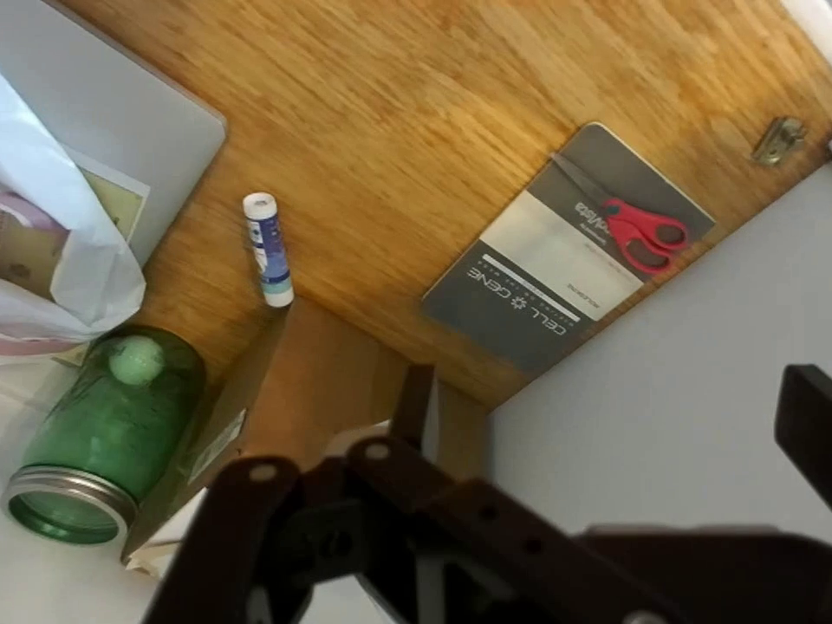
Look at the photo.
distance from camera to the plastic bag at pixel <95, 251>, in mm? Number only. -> 450
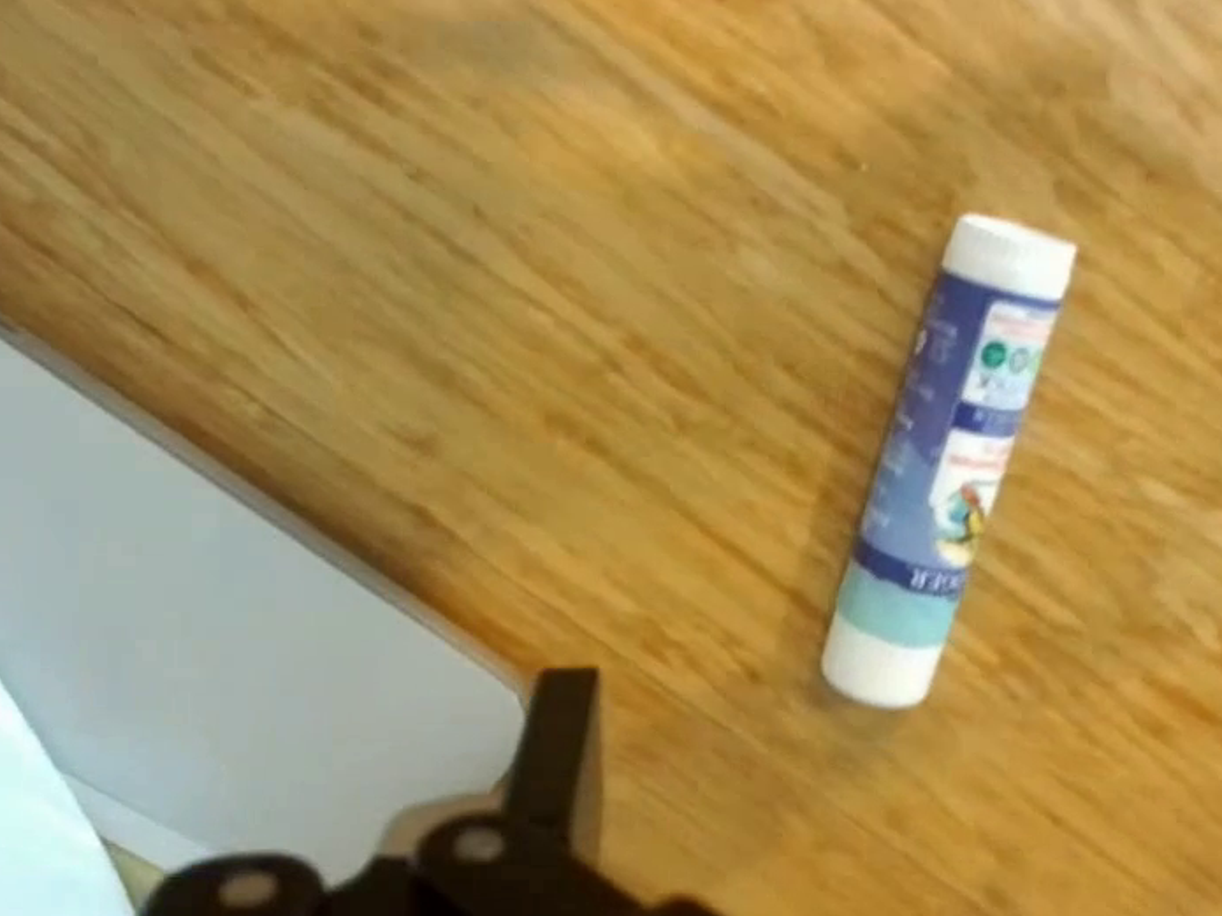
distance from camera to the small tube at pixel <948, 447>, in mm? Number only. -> 250
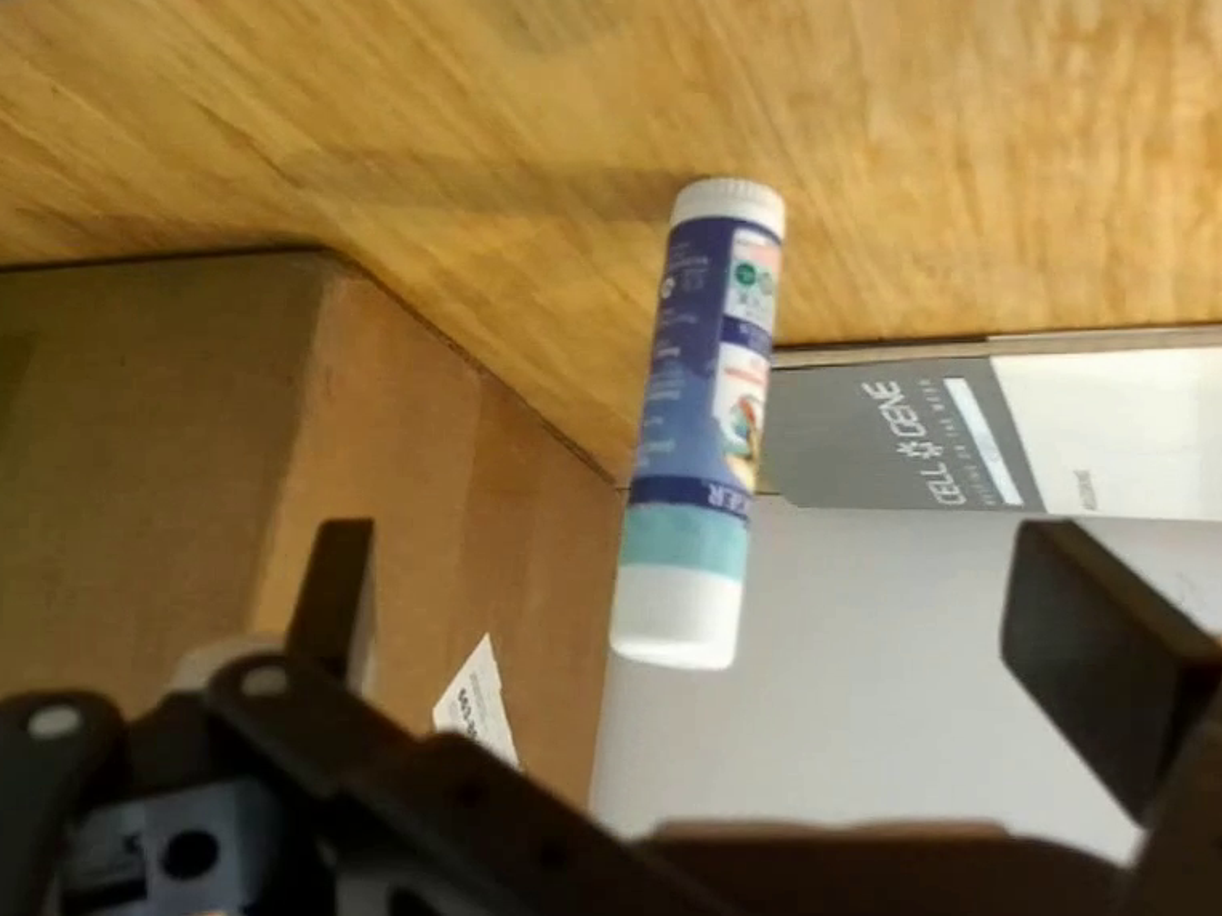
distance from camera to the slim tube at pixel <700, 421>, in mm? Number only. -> 212
